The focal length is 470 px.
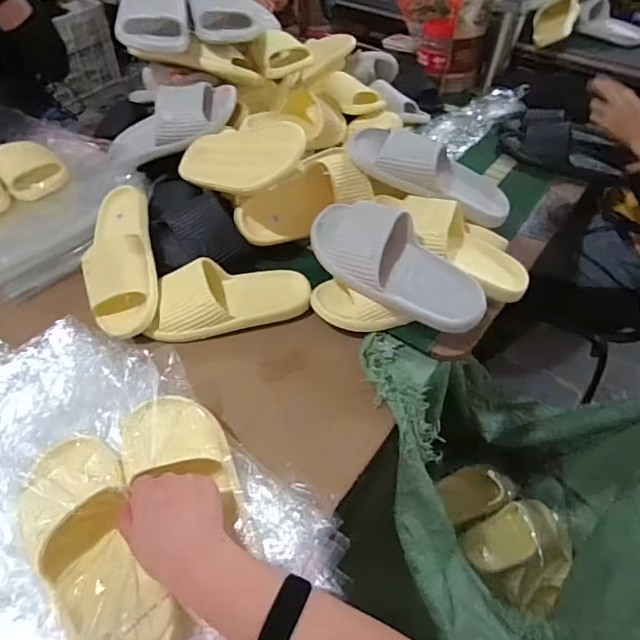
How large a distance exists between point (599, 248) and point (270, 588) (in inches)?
43.55

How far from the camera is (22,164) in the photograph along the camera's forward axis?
0.858 m

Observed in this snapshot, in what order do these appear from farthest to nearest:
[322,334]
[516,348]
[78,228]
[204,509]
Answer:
[516,348]
[78,228]
[322,334]
[204,509]

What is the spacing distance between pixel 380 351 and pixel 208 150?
43.2 cm

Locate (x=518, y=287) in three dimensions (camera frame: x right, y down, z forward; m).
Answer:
(0.293, -0.048, 0.699)

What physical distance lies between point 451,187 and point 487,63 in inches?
32.54

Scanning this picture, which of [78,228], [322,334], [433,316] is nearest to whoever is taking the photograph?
[433,316]

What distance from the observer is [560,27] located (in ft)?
4.180

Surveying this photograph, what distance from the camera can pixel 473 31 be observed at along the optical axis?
4.058ft

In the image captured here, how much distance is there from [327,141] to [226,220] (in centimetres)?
29.6

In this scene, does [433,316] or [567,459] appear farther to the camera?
[567,459]

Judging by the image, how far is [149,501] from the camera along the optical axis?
409 mm

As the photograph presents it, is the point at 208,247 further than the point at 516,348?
No

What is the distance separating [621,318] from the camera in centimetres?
127.3

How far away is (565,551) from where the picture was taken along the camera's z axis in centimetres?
101.6

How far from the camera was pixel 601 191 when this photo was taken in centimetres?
116.1

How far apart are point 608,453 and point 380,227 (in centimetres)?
72.3

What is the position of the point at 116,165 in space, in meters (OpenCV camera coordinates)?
(-0.369, -0.281, 0.862)

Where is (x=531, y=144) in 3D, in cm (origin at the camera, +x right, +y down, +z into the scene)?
(48.2, -40.1, 108.4)

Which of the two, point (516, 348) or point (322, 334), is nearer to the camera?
point (322, 334)

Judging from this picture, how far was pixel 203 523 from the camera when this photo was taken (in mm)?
398

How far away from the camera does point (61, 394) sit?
55.1 centimetres

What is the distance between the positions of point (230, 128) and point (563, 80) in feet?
3.129
